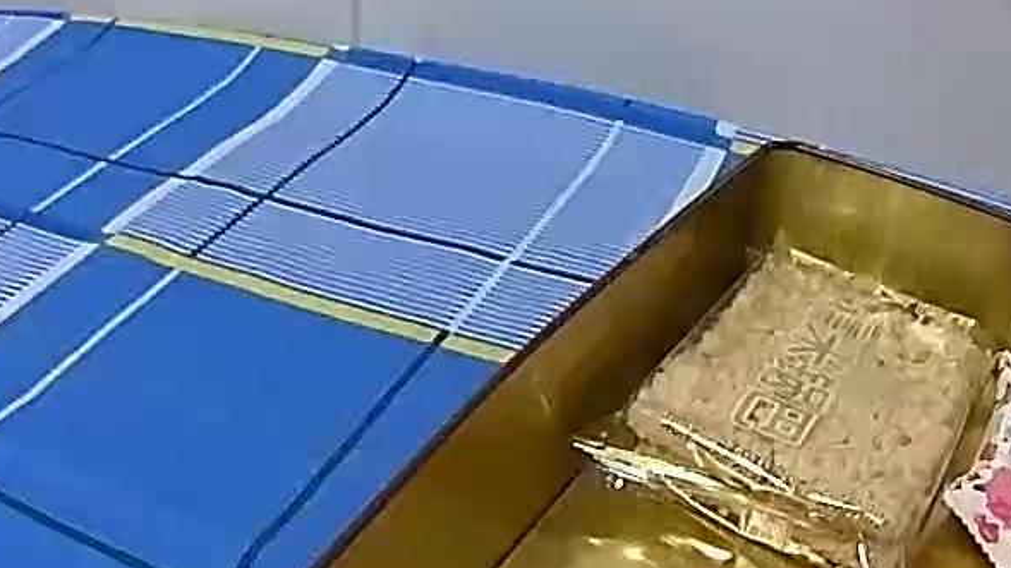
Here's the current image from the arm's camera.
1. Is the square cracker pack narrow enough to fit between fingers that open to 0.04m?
no
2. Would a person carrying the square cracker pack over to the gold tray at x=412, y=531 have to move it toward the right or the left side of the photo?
left
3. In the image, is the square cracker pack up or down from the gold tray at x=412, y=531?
up
